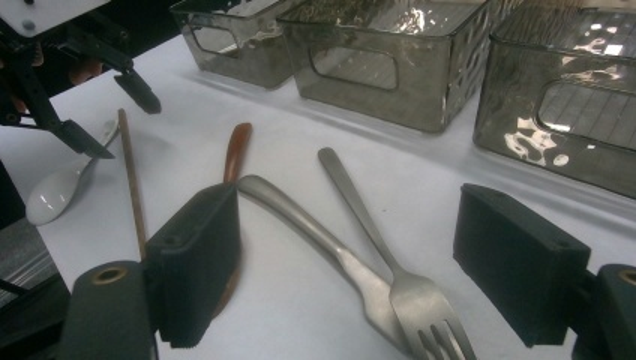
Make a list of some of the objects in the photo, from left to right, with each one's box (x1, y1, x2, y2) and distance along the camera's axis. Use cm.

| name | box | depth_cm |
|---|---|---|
| white ceramic spoon | [26, 120, 118, 225] | 29.2 |
| wooden chopstick | [118, 110, 146, 260] | 31.6 |
| clear gray plastic bin | [171, 0, 302, 88] | 32.5 |
| brown wooden spoon | [213, 123, 252, 318] | 28.4 |
| silver butter knife | [238, 176, 411, 354] | 17.1 |
| clear gray plastic bin | [278, 0, 519, 132] | 21.8 |
| silver metal fork | [318, 148, 477, 360] | 13.6 |
| clear gray plastic bin | [474, 0, 636, 198] | 25.0 |

